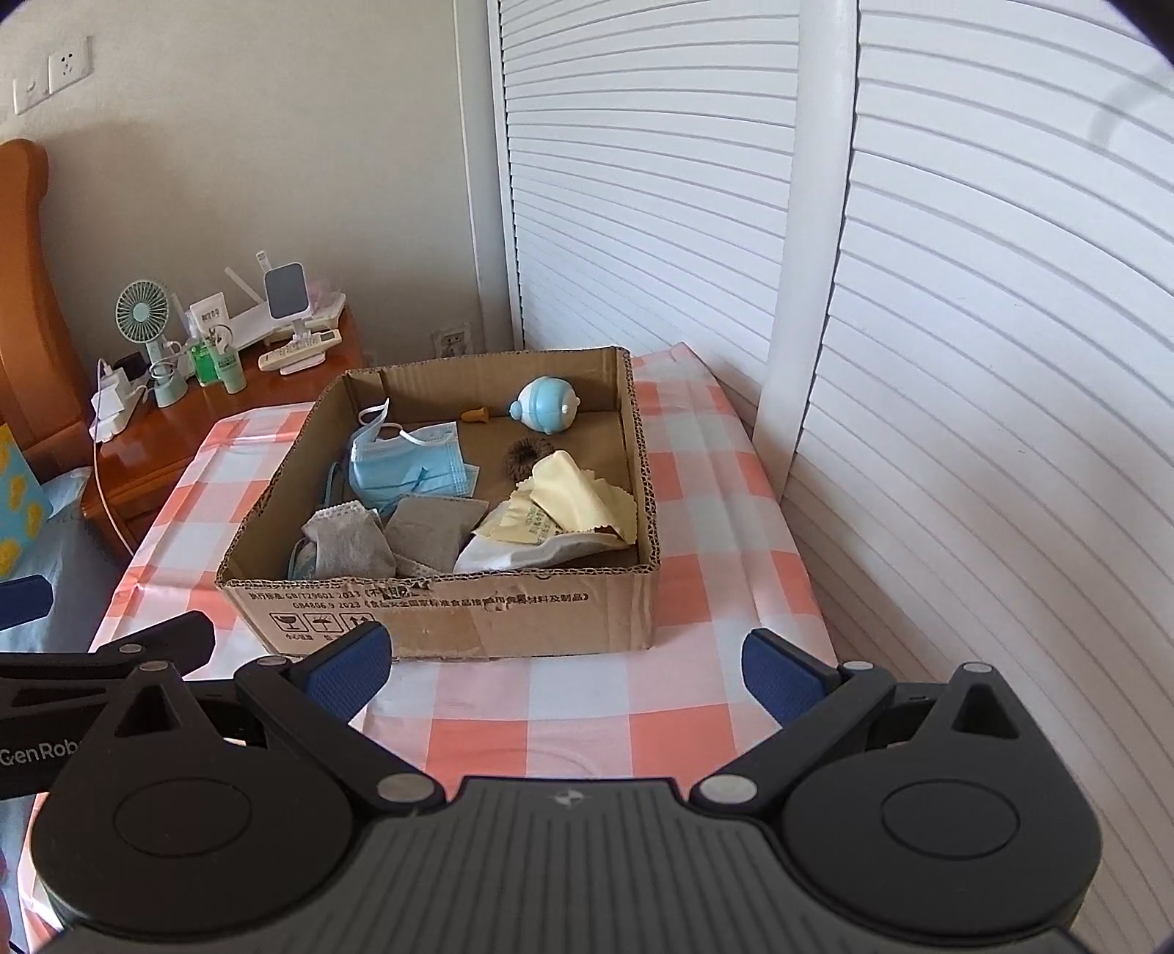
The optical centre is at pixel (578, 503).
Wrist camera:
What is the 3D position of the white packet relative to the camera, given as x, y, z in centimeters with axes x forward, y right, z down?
(27.3, -2.1, 2.4)
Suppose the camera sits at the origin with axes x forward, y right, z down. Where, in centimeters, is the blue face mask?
(38.6, -11.7, -2.4)
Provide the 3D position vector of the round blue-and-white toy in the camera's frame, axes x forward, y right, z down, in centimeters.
(43.2, -1.8, -8.0)
